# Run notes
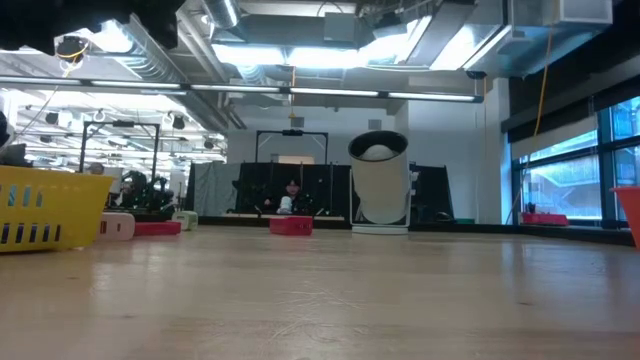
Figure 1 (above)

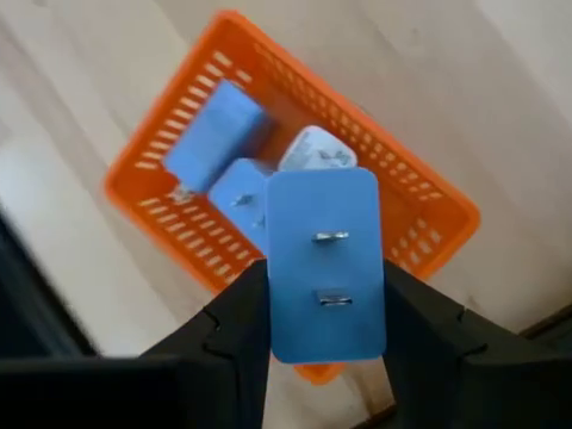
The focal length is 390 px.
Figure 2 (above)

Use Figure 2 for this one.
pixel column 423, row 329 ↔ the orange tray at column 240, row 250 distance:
16.3 centimeters.
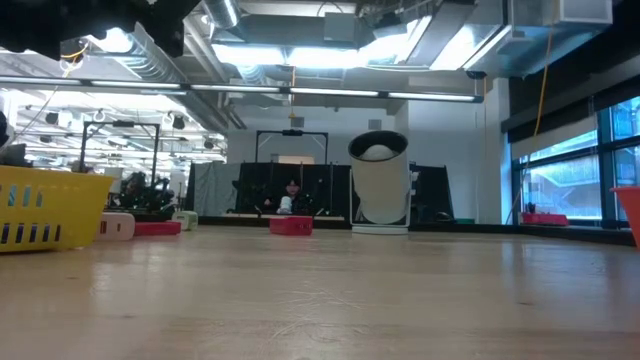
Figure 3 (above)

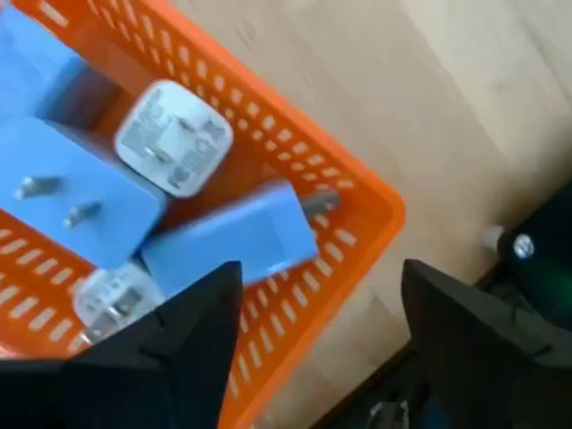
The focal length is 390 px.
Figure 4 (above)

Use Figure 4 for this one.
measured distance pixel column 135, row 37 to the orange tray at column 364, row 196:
10.0 centimeters.
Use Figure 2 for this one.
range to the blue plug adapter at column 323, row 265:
9.4 centimeters.
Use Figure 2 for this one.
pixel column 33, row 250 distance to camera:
28.6 centimeters.
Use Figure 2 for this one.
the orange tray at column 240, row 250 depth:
22.6 centimeters.
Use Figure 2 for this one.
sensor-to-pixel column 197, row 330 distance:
6.7 centimeters.
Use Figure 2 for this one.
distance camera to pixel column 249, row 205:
18.6 centimeters.
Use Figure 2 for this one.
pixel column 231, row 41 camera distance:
18.8 centimeters.
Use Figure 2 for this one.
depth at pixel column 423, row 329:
7.2 centimeters.
